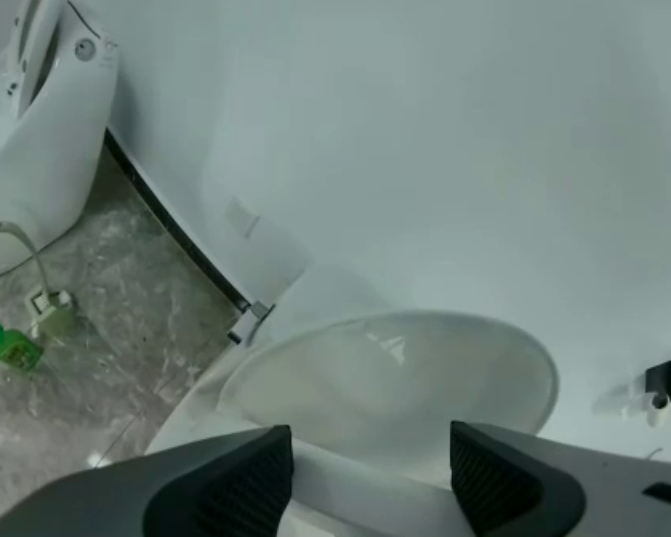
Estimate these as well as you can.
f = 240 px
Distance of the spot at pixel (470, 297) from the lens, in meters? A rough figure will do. 0.44
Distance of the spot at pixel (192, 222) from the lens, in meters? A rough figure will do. 0.74
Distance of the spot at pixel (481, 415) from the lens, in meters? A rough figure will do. 0.19
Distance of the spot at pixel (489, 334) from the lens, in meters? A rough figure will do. 0.16
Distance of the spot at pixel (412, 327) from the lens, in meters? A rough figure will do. 0.18
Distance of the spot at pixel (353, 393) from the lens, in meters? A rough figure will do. 0.22
